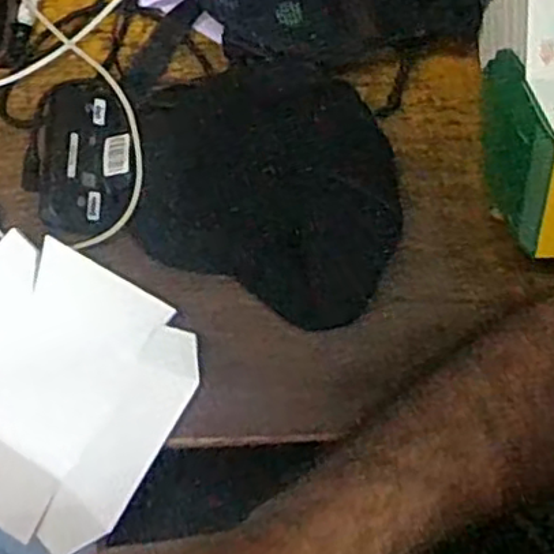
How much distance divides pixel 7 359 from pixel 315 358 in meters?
0.213

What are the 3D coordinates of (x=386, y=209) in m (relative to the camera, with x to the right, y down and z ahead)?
(0.080, -0.049, 0.575)

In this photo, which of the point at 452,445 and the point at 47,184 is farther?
the point at 47,184

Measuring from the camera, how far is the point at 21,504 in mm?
524

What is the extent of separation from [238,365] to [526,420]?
215 millimetres

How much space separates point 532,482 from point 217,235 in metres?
0.271

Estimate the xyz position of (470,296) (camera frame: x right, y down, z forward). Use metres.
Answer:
(0.135, 0.013, 0.561)

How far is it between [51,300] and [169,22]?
243 millimetres

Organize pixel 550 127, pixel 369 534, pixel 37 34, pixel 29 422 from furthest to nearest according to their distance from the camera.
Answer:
pixel 37 34 > pixel 29 422 > pixel 550 127 > pixel 369 534

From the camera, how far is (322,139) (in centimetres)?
57.8

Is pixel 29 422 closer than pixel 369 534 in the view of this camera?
No

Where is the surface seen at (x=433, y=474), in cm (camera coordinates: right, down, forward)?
(7.5, 9.3, 39.3)

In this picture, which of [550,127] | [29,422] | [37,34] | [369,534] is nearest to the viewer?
[369,534]

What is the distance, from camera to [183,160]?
57.4 centimetres

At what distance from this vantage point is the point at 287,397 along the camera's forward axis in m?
0.557

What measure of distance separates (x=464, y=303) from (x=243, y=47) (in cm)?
24.5

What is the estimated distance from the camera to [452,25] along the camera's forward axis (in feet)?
1.959

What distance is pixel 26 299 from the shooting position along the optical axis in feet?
1.836

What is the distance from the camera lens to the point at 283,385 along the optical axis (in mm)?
560

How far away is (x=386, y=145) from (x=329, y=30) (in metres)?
0.096

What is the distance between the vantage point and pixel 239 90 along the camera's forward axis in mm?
578

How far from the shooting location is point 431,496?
0.390 meters

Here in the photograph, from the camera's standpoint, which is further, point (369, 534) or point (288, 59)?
point (288, 59)
